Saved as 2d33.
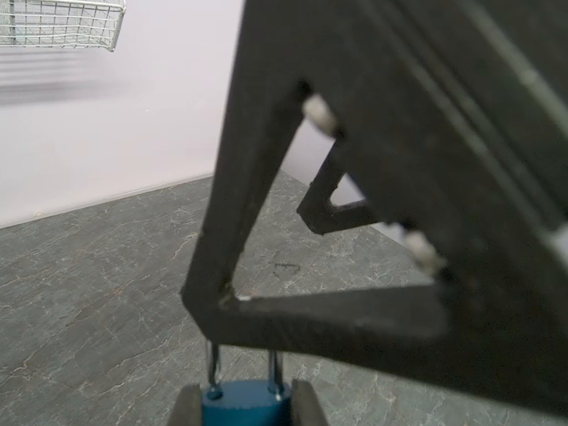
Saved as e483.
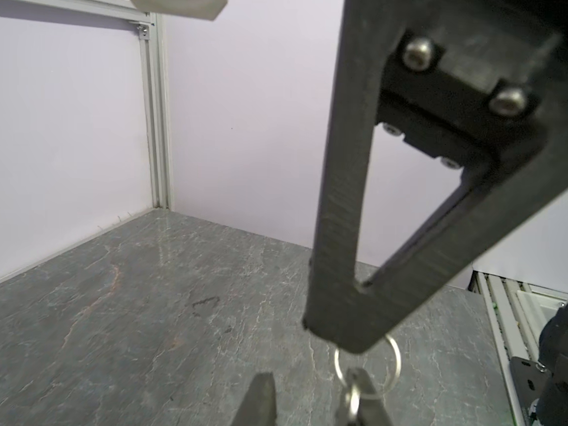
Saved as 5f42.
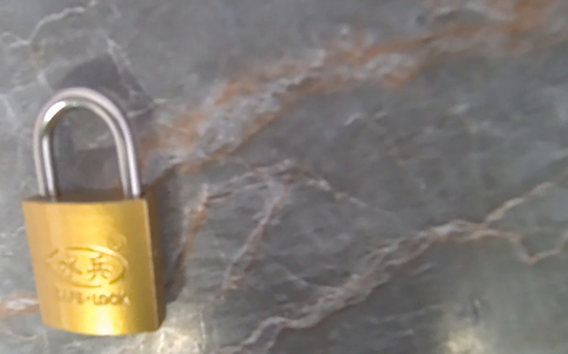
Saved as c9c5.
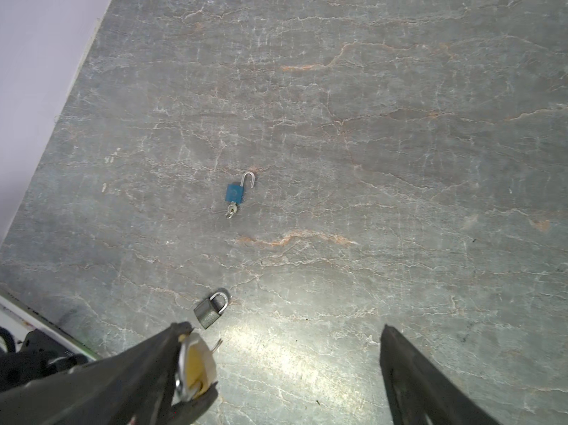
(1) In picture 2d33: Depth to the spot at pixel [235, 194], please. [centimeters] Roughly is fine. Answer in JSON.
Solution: {"answer_cm": 6}
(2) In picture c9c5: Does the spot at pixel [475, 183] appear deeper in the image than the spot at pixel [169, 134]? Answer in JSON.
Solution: {"answer": false}
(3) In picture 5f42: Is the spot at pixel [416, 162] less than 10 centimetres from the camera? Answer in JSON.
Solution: {"answer": true}
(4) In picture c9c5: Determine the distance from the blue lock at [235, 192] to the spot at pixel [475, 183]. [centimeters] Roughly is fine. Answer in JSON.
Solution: {"answer_cm": 33}
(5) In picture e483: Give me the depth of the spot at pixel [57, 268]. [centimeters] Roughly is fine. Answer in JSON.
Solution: {"answer_cm": 57}
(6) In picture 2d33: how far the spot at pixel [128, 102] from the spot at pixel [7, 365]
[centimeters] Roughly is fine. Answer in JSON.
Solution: {"answer_cm": 42}
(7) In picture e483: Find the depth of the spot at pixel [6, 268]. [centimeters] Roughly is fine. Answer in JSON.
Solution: {"answer_cm": 56}
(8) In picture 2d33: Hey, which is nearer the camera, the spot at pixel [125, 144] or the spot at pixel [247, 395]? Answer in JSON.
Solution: {"answer": "spot at pixel [247, 395]"}
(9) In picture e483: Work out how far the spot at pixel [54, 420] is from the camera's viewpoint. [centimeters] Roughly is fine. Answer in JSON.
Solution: {"answer_cm": 35}
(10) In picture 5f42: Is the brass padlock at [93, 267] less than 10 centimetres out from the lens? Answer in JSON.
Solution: {"answer": true}
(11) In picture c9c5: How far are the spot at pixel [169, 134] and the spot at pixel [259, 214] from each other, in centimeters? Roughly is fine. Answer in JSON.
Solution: {"answer_cm": 21}
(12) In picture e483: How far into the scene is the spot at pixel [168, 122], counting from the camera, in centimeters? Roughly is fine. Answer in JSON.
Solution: {"answer_cm": 78}
